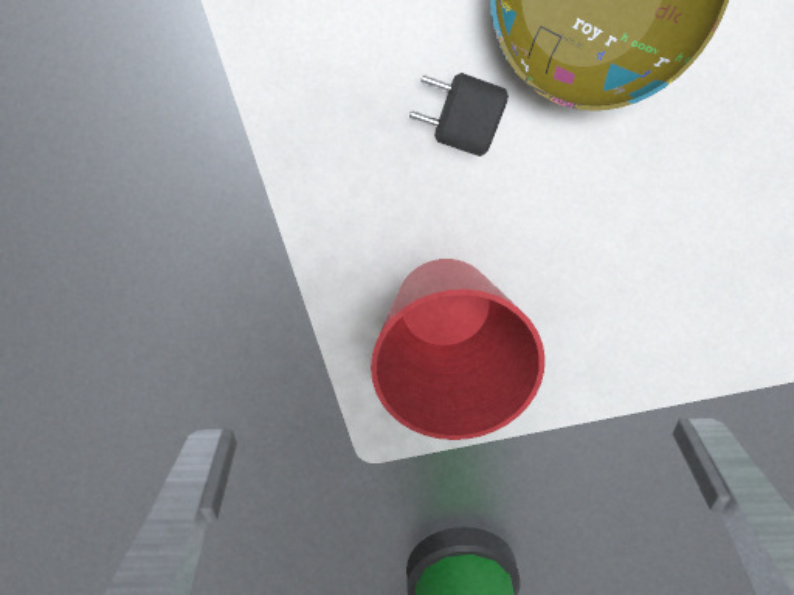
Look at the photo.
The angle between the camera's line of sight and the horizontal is 67°.
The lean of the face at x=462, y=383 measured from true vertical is 10°.
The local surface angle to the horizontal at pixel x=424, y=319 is 0°.
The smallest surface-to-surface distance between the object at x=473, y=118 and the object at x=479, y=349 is 0.063 m.
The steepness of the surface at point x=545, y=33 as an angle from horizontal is 0°.
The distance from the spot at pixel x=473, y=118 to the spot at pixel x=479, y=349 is 0.140 m.
